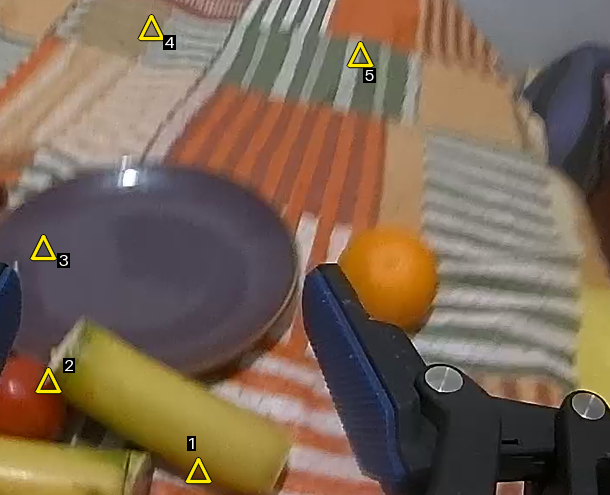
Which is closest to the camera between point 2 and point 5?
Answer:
point 2
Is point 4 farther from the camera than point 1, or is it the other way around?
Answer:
point 4
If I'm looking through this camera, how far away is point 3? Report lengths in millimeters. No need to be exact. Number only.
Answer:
311
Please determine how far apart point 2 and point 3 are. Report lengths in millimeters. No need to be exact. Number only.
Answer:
137
